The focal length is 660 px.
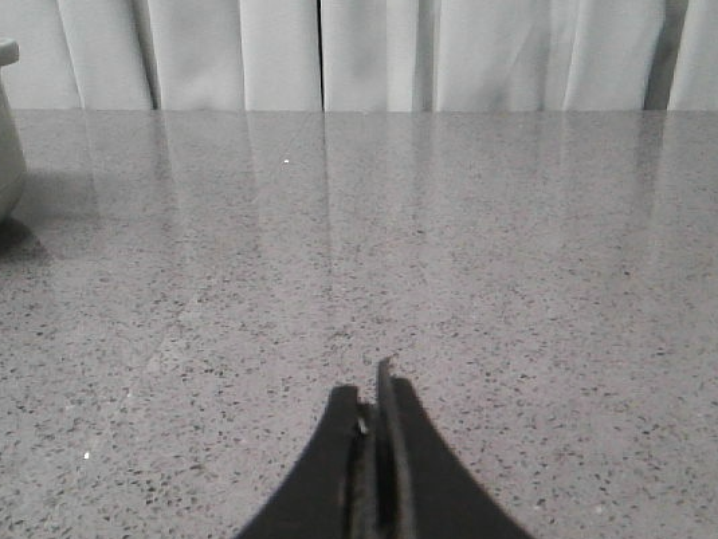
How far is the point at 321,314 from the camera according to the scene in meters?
0.34

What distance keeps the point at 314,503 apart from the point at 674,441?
0.694ft

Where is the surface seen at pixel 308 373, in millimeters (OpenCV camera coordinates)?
(-22, 45, 290)

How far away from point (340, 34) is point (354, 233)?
374mm

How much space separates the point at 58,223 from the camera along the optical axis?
0.45 meters

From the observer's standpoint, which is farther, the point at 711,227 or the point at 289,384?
the point at 711,227

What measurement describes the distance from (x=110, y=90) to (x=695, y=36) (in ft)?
2.12

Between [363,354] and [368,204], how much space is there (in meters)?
0.20

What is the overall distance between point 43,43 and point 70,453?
646 millimetres

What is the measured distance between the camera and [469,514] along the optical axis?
2.93 inches

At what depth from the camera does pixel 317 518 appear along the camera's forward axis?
7.4 centimetres

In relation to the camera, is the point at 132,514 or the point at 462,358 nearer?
the point at 132,514

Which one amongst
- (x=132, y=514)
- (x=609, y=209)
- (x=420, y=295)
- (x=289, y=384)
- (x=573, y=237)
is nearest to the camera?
(x=132, y=514)

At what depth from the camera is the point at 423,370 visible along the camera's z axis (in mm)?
290

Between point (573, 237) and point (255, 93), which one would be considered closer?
point (573, 237)

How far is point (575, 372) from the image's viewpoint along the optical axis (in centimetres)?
28.8

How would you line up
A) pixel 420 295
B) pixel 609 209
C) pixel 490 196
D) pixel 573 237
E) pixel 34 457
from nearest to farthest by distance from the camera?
1. pixel 34 457
2. pixel 420 295
3. pixel 573 237
4. pixel 609 209
5. pixel 490 196

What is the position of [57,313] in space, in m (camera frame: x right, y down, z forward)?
(-0.155, 0.022, 0.342)

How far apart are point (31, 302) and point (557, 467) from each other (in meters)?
0.27

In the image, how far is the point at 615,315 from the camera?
0.33 metres

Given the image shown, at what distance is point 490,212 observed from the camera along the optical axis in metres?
0.46

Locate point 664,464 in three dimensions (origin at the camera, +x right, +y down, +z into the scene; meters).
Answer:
(0.108, 0.069, 0.236)

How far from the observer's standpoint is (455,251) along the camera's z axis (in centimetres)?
40.3
